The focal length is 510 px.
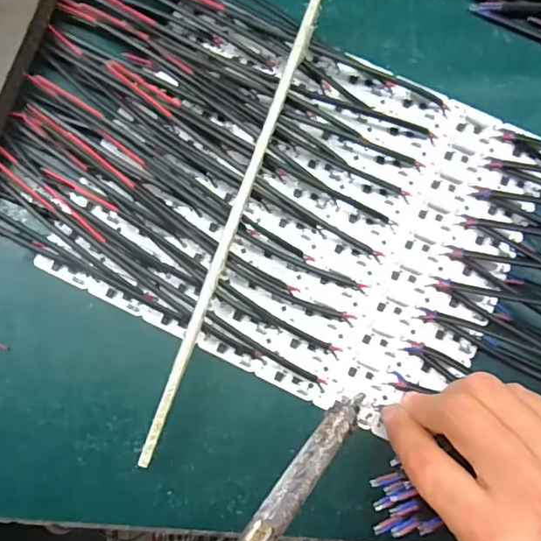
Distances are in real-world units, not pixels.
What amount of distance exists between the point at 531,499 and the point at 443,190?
0.172 meters

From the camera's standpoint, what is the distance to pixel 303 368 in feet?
0.918

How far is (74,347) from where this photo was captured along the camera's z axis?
0.918 ft

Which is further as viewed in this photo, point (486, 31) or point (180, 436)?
point (486, 31)

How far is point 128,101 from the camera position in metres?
0.299

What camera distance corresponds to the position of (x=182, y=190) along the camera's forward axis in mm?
288

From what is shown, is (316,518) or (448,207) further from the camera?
(448,207)

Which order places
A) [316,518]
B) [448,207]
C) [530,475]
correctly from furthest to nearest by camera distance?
[448,207] > [316,518] > [530,475]

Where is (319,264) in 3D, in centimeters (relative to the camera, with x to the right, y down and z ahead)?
(2.7, -0.3, 29.1)

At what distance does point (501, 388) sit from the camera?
224 millimetres

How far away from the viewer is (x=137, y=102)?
29.8cm

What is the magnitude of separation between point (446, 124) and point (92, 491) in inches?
11.47

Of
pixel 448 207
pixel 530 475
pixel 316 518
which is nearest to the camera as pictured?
pixel 530 475

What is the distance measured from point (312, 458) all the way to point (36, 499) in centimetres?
16.0

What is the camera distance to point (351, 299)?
28.9 centimetres

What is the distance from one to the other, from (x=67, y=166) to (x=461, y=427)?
0.804 ft

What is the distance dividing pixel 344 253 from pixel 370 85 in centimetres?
10.6

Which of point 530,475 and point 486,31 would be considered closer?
point 530,475

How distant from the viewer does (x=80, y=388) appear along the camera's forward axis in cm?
27.6

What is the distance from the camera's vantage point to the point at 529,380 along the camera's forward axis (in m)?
0.275

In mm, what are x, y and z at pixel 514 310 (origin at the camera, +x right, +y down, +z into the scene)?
(135, 23, 290)

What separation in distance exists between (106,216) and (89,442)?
0.127 metres

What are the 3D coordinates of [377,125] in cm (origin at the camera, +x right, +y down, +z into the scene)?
(6.3, -8.6, 30.7)
